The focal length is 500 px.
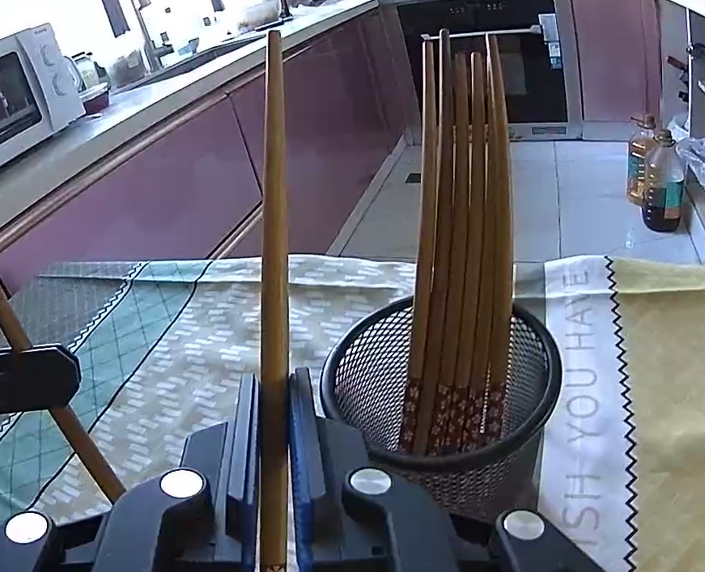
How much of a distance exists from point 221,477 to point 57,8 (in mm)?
1809

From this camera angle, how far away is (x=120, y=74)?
53.52 inches

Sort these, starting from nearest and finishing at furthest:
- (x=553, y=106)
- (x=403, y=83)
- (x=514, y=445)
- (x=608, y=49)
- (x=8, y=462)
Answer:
(x=514, y=445) → (x=8, y=462) → (x=608, y=49) → (x=553, y=106) → (x=403, y=83)

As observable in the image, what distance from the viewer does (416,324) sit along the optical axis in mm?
205

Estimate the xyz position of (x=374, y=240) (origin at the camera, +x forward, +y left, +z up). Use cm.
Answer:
(185.3, -8.3, 16.7)

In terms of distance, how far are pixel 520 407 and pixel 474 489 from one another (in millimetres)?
42

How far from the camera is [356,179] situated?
1.93m

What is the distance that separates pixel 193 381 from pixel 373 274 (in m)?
0.16

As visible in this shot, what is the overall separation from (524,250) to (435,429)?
1.54 m

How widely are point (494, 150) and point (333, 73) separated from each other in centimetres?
168.8

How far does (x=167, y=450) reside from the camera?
0.29 meters

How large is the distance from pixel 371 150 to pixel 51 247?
5.183 ft

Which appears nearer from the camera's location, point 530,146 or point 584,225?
point 584,225

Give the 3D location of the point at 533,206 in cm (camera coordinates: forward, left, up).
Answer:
(182.9, -71.2, 29.7)

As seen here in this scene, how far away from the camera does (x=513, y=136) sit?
2320 millimetres

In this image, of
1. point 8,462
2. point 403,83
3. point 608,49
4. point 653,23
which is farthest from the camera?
point 403,83

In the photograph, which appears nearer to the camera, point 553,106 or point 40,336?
point 40,336

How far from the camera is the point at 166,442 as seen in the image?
0.29 meters

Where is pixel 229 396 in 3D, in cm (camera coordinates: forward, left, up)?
(32.2, 8.1, -7.5)

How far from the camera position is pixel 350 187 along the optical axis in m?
1.86

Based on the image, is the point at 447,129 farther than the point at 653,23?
No

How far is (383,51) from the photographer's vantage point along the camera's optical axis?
2.22 metres

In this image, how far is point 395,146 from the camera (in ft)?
7.88
